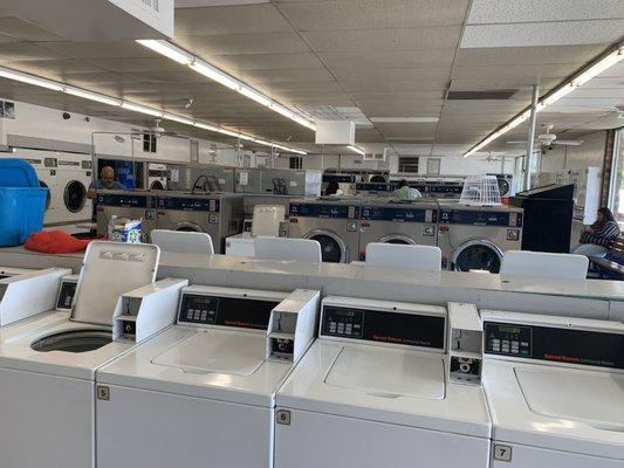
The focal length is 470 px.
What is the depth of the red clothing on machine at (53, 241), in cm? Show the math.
Endpoints: (25, 241), (90, 241)
True size ≈ 35.5 cm
Size in the image = 90 − 25 = 65 px
Depth = focal length × true size ÷ size in the image = 470 × 35.5 ÷ 65 = 256.7 cm
